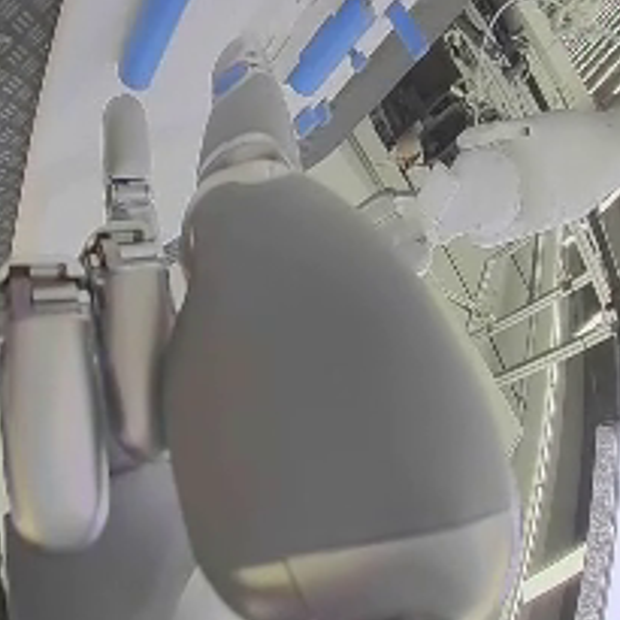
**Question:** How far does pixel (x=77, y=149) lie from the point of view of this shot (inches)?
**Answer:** Pixel (x=77, y=149) lies at roughly 6.3 inches from the camera.

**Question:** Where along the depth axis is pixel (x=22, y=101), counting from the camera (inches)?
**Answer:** The distance between the lens and pixel (x=22, y=101) is 4.5 inches.

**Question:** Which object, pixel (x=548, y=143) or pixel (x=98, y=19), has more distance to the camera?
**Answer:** For pixel (x=548, y=143) versus pixel (x=98, y=19), the deeper object is pixel (x=548, y=143).

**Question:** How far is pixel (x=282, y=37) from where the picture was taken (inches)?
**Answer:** Along the camera's viewing axis, pixel (x=282, y=37) is 8.3 inches out.

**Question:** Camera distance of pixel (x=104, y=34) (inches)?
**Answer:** Pixel (x=104, y=34) sits 4.6 inches from the camera.

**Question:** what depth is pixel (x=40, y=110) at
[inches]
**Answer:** The photo places pixel (x=40, y=110) at a depth of 4.9 inches.

